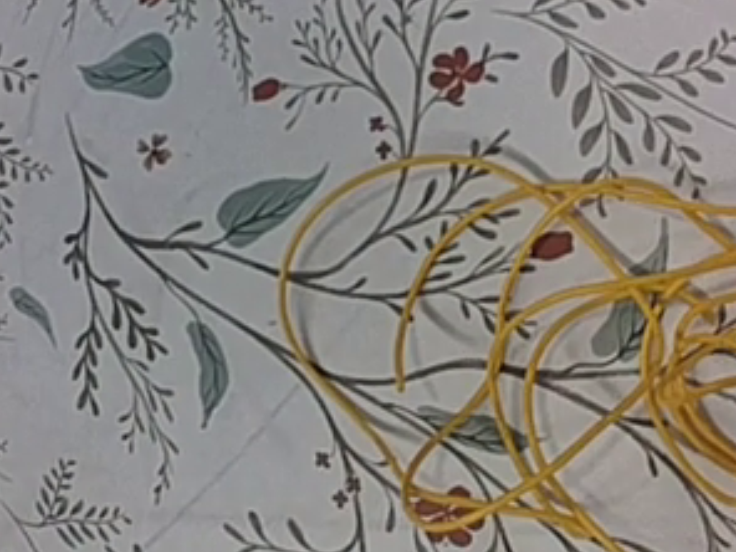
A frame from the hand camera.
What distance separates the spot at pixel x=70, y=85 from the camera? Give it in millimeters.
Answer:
242 mm.
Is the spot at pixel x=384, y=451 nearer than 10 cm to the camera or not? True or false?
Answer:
False.
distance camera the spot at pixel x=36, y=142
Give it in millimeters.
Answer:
246 mm.
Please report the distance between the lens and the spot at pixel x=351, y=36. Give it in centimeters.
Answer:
20.9 cm.
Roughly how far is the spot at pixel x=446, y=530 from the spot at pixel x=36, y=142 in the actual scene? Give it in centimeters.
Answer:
16.5 cm.
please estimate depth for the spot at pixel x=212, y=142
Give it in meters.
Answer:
0.223 m.
